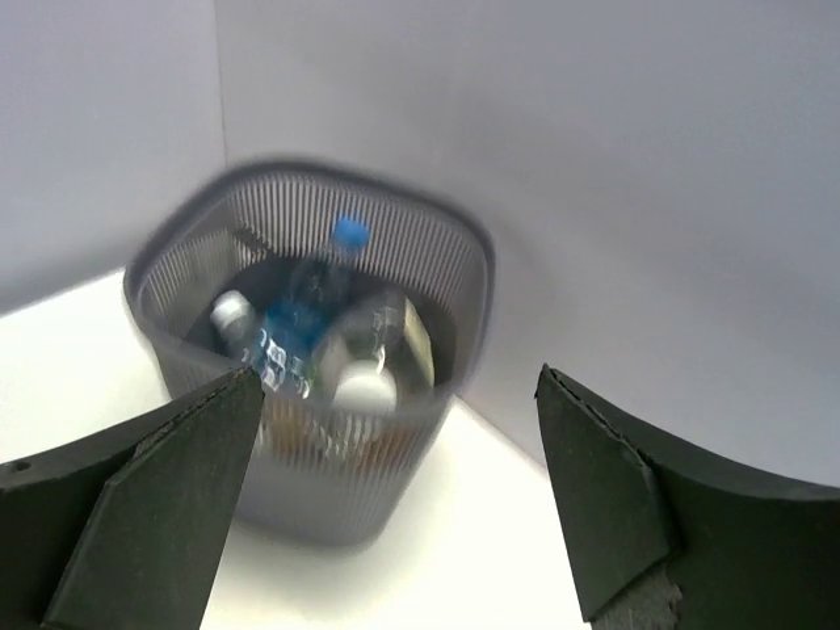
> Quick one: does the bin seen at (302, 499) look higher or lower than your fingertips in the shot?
Lower
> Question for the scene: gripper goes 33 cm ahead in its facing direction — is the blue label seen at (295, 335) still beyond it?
No
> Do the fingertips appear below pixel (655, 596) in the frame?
No
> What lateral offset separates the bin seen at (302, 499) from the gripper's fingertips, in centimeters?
8.7 cm to the left
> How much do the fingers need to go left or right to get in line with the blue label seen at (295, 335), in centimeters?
11.7 cm to the left
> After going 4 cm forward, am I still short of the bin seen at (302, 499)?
Yes
